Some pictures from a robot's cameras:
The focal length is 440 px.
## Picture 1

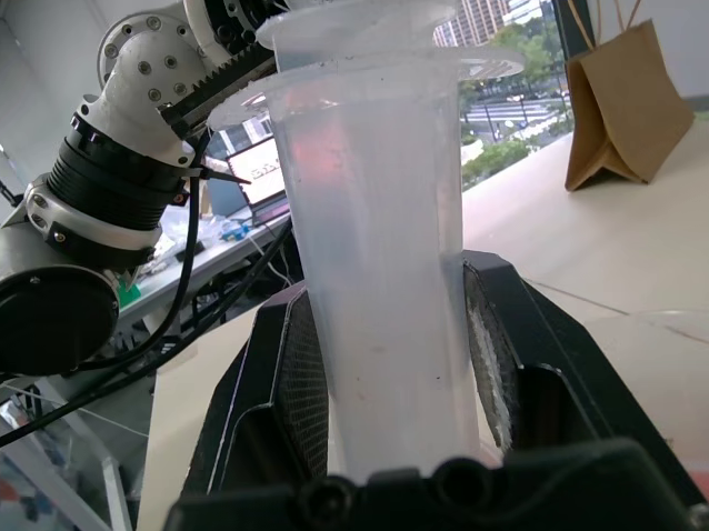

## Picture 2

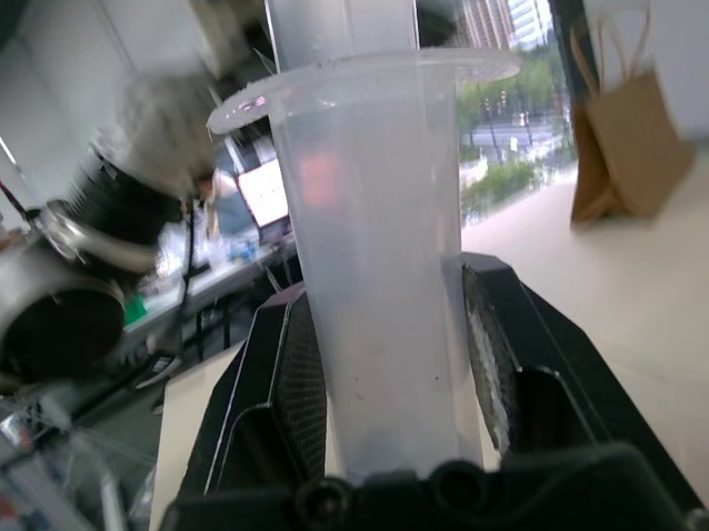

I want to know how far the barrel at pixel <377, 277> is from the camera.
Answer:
roughly 83 mm
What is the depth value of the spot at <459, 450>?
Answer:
roughly 96 mm
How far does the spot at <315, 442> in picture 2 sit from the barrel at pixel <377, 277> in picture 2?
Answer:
roughly 31 mm
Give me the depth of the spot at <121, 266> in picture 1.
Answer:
roughly 237 mm
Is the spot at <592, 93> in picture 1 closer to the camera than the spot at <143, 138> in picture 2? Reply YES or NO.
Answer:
NO
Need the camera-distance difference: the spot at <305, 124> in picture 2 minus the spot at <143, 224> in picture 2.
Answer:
roughly -177 mm
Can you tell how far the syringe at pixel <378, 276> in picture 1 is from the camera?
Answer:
roughly 82 mm
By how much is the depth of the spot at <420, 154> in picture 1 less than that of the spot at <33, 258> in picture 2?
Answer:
160 mm
